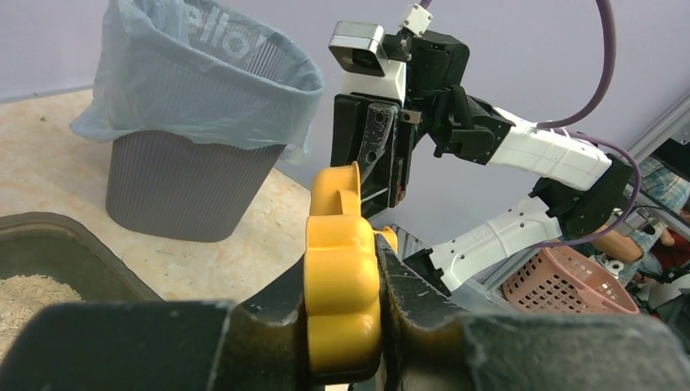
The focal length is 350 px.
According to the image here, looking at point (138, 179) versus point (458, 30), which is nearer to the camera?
point (138, 179)

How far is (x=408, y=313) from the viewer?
0.070 meters

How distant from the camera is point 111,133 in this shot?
0.417 meters

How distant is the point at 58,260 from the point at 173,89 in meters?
0.233

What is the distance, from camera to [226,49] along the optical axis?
0.567m

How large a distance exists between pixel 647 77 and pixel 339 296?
0.840 m

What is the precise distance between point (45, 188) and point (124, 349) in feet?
2.028

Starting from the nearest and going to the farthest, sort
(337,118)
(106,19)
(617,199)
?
1. (337,118)
2. (106,19)
3. (617,199)

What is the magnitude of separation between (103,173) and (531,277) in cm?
97.5

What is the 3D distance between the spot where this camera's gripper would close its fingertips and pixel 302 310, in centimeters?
7.0

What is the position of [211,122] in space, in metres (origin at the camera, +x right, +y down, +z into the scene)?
(-0.162, -0.085, 0.408)

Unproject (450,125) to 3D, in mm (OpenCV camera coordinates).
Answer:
(106, -74, 375)

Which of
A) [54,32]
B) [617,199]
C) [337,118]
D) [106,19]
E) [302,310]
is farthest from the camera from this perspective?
[54,32]

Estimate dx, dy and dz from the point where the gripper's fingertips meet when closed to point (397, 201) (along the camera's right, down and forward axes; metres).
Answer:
(0.043, -0.014, 0.180)

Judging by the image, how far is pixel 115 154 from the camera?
45.0 cm

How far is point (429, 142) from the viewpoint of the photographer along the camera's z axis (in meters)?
0.812

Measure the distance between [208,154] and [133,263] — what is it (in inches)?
7.40

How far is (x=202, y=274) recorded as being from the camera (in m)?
0.520

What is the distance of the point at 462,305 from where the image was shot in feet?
0.246

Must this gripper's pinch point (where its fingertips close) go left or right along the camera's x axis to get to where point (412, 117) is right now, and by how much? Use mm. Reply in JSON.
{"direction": "right", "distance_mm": 51}

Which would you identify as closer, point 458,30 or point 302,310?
point 302,310

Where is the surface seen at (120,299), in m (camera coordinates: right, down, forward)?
(-0.260, 0.117, 0.391)

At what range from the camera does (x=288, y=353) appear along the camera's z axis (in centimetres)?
6.4

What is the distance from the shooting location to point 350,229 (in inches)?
3.89

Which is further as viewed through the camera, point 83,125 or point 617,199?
point 617,199

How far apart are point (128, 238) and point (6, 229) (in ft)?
0.599

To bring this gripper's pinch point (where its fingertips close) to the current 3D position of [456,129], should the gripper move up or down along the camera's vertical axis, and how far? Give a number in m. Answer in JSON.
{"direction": "up", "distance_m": 0.090}
